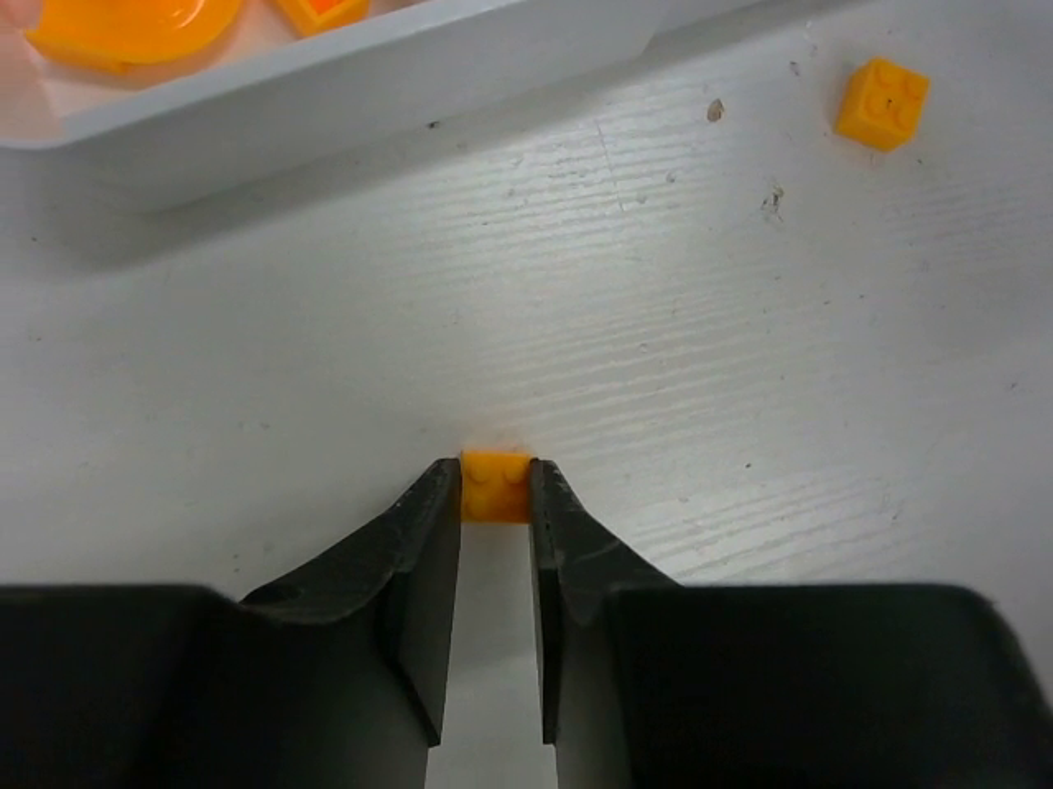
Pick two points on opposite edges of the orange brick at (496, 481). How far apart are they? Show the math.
Real span ≈ 1.7 cm
Edge pixels: (496, 451), (496, 523)
Span in pixels = 523 - 451 = 72 px
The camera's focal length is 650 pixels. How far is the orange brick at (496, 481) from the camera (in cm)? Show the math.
Distance = focal length · real span / span in pixels = 650 · 1.7 / 72 = 15.3 cm
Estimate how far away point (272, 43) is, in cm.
14.4
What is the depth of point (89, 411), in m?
0.144
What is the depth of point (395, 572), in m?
0.083
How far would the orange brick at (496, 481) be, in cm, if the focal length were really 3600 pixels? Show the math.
Distance = focal length · real span / span in pixels = 3600 · 1.7 / 72 = 85.0 cm
